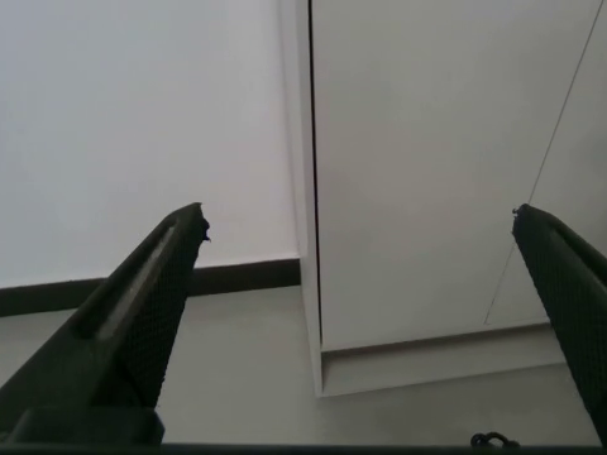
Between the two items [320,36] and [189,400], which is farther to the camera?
[189,400]

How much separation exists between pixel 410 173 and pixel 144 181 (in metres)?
0.478

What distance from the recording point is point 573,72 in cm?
38.9

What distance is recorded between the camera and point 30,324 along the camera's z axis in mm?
821

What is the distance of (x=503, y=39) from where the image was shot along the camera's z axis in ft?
1.189

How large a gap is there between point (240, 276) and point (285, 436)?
320mm

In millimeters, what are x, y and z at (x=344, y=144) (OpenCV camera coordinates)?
(40, -82, 404)

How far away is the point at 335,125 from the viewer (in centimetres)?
39.0

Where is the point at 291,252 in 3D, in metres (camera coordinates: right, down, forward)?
(-0.024, 0.049, 0.833)

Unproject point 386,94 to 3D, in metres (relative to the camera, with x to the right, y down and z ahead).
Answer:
(0.077, -0.124, 0.379)

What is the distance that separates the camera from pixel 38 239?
0.759m

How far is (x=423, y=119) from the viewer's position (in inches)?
15.75

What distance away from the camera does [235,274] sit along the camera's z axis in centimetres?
84.4

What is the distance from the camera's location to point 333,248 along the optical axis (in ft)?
1.591

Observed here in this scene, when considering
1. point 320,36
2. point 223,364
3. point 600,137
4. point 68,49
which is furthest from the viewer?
point 223,364

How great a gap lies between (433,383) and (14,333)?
79.2cm

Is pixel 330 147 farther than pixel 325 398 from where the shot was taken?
No

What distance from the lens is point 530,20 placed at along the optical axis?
356 mm

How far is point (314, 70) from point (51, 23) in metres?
0.439

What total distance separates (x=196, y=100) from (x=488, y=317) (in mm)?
572

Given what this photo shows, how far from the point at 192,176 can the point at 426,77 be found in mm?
465

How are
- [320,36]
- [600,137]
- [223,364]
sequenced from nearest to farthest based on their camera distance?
[320,36] → [600,137] → [223,364]
